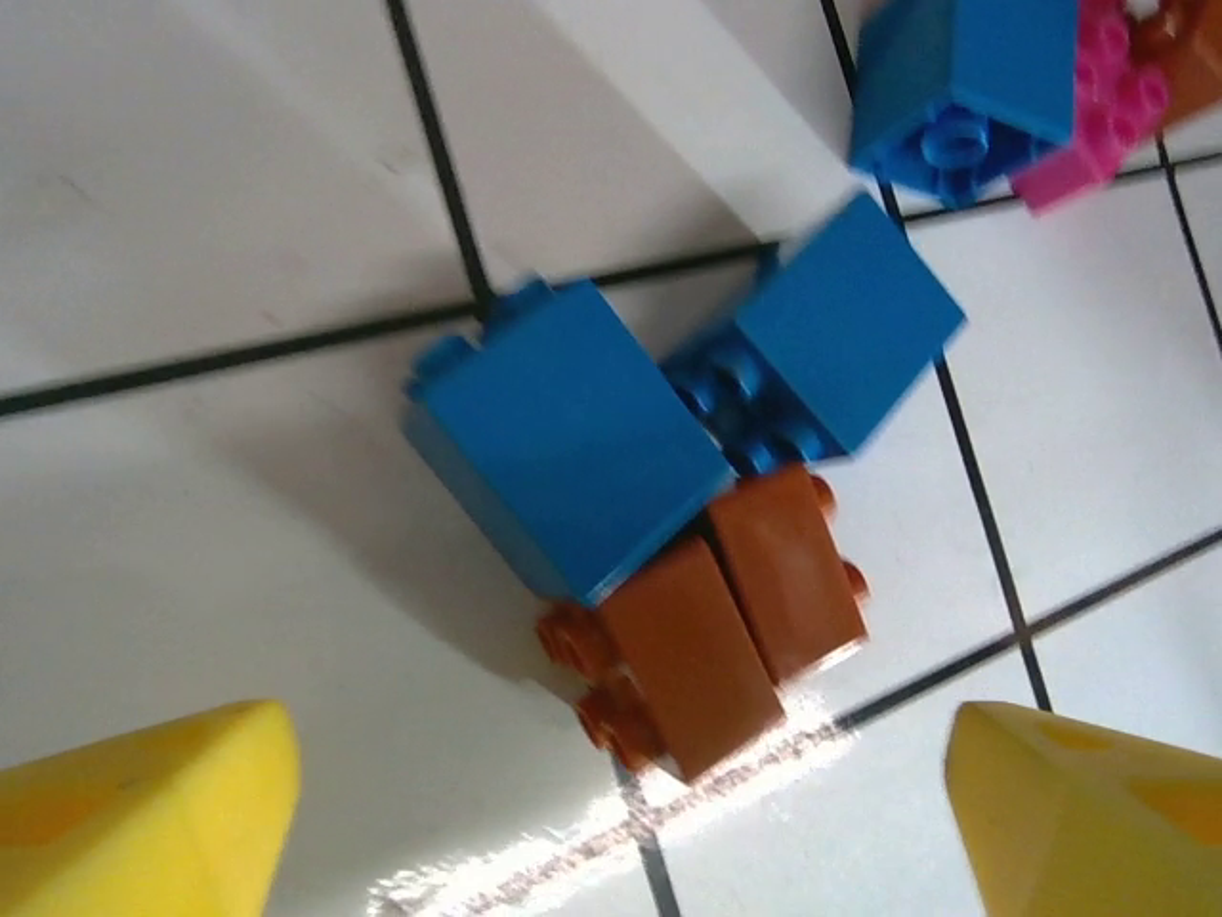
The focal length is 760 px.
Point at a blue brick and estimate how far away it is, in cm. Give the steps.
Position in the image: (808, 362)
Endpoints: (760, 282), (880, 422)
Size in the image = √((880 - 760)² + (422 - 282)²) = 184 px
Actual size ≈ 3.2 cm
Distance = focal length × actual size / size in the image = 760 × 3.2 / 184 = 13.2 cm
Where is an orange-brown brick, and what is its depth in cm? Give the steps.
Position in the image: (799, 593)
Endpoints: (758, 478), (826, 661)
Size in the image = √((826 - 758)² + (661 - 478)²) = 195 px
Actual size ≈ 3.1 cm
Distance = focal length × actual size / size in the image = 760 × 3.1 / 195 = 12.1 cm
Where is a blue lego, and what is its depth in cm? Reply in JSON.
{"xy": [965, 81], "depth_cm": 14.3}
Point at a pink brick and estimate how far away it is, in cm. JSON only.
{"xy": [1121, 96], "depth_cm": 17.5}
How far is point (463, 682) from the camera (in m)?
0.13
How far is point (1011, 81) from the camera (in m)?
0.15
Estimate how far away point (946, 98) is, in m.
0.14
